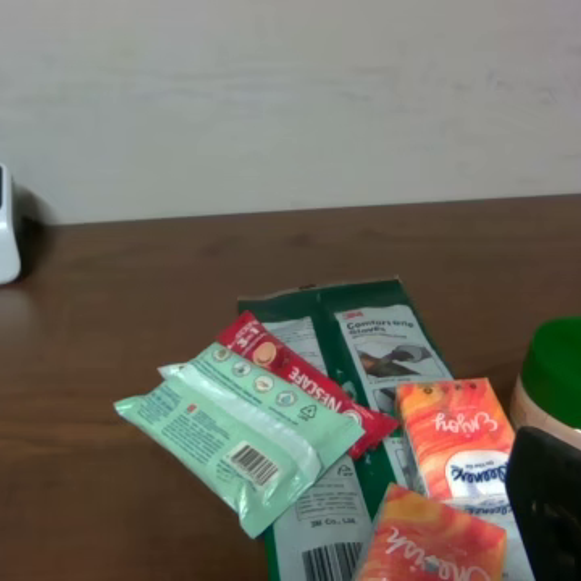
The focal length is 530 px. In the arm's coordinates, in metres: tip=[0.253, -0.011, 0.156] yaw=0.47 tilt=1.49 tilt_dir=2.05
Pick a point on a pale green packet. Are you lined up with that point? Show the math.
Pale green packet: pixel (247, 430)
Spot straight below the gripper: below the image
Offset right in the image ≈ -0.003 m
Offset up in the image ≈ 0.152 m
Image right, in the arm's axes = (cos(yaw), sin(yaw)) = (cos(0.47), sin(0.47)) = (0.892, 0.453)
Image up, in the arm's axes = (-sin(yaw), cos(yaw)) = (-0.453, 0.892)
Move = offset right · image right + offset up · image up = -0.003 · (0.892, 0.453) + 0.152 · (-0.453, 0.892) = (-0.072, 0.134) m
Goal = tip + move = (0.253, -0.011) + (-0.072, 0.134) = (0.181, 0.123) m
Length of the move = √((-0.072)² + 0.134²) = 0.152 m
Lined up (within 0.02 m)? 0.152 ≥ 0.02, so no
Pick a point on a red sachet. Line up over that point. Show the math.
Red sachet: pixel (244, 338)
Spot straight below the gripper: below the image
Offset right in the image ≈ -0.004 m
Offset up in the image ≈ 0.251 m
Image right, in the arm's axes = (cos(yaw), sin(yaw)) = (cos(0.47), sin(0.47)) = (0.892, 0.453)
Image up, in the arm's axes = (-sin(yaw), cos(yaw)) = (-0.453, 0.892)
Move = offset right · image right + offset up · image up = -0.004 · (0.892, 0.453) + 0.251 · (-0.453, 0.892) = (-0.117, 0.222) m
Goal = tip + move = (0.253, -0.011) + (-0.117, 0.222) = (0.136, 0.211) m
Length of the move = √((-0.117)² + 0.222²) = 0.251 m
Lined up already (within 0.02 m)? 0.251 ≥ 0.02, so no
